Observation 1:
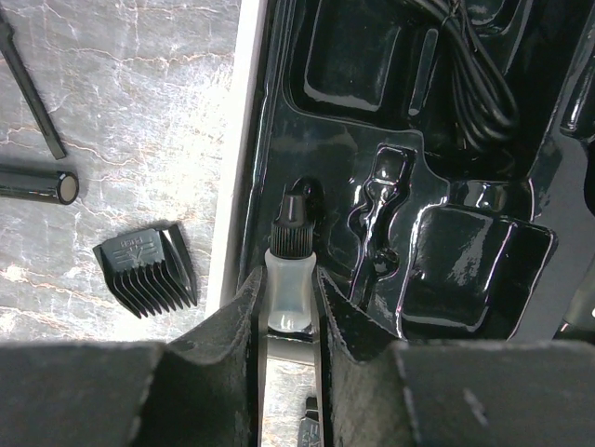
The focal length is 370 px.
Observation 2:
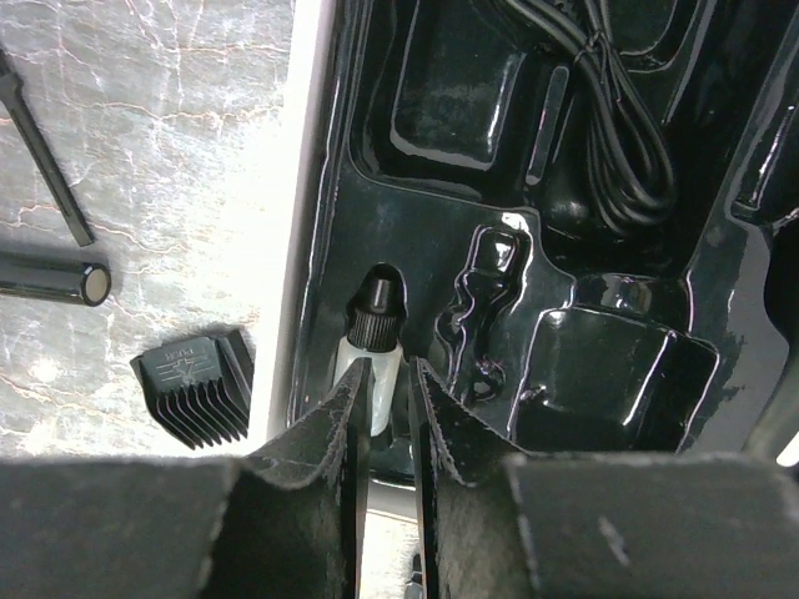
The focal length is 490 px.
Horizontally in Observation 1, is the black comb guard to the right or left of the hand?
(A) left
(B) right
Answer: (A) left
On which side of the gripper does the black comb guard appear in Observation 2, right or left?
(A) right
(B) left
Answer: (B) left
